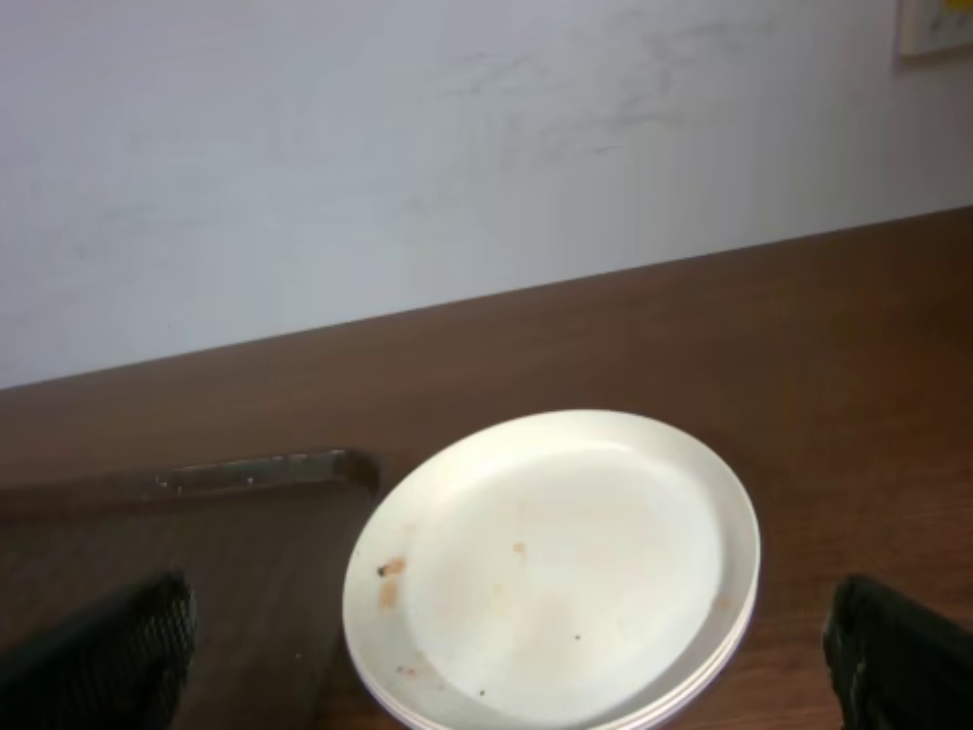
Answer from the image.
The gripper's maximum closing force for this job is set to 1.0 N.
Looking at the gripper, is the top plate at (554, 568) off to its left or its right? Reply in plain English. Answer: The top plate at (554, 568) is positioned to the gripper's right.
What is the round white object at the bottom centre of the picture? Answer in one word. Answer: Plate
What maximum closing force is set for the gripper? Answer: The maximum closing force is set to 1.0 N.
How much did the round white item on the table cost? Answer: I can't tell its price from a photo.
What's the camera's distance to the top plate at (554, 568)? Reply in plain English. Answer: Relative to the camera, the top plate at (554, 568) sits at a depth of 307 millimetres.
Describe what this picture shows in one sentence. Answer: Stacked white plates with food stains sit on a dark brown wooden surface beside a dark tray, with a scuffed pale wall behind and dark gripper fingers at the lower edges.
